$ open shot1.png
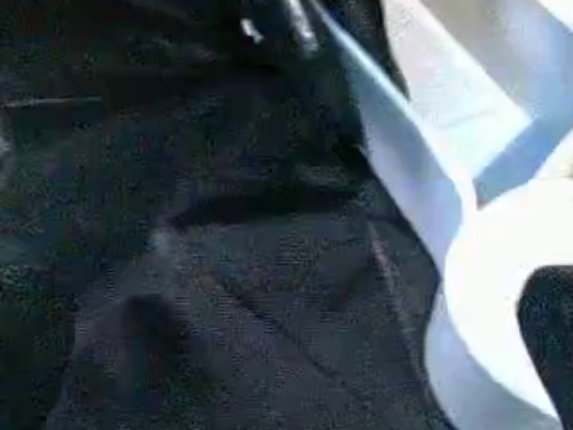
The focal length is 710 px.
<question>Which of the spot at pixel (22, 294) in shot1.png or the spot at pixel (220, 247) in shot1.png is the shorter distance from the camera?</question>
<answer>the spot at pixel (22, 294) in shot1.png</answer>
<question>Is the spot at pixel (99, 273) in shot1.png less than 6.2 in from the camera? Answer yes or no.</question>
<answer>no</answer>
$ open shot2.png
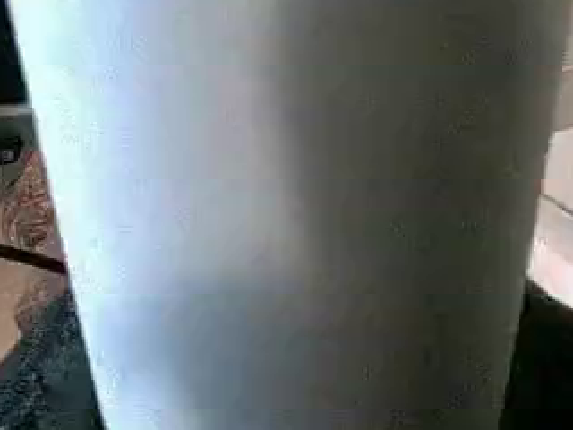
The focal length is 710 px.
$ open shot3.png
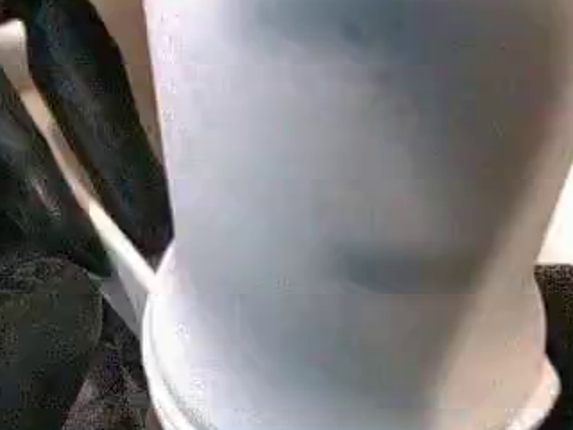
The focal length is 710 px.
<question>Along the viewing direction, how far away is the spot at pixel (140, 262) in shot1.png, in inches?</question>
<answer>~8.2 in</answer>
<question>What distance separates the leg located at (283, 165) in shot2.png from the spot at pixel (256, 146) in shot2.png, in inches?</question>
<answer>~0.1 in</answer>
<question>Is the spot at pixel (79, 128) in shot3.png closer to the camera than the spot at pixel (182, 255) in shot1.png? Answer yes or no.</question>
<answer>yes</answer>
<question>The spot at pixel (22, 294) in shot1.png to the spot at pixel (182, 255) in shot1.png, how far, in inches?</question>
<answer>~5.0 in</answer>
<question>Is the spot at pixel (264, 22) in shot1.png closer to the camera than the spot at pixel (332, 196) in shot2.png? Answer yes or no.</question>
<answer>no</answer>
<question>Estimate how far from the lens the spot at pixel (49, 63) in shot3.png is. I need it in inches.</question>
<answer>~6.7 in</answer>
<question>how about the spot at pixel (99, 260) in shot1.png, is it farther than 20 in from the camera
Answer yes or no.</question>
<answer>no</answer>
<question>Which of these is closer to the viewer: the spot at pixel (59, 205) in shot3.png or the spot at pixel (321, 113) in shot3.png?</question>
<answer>the spot at pixel (321, 113) in shot3.png</answer>
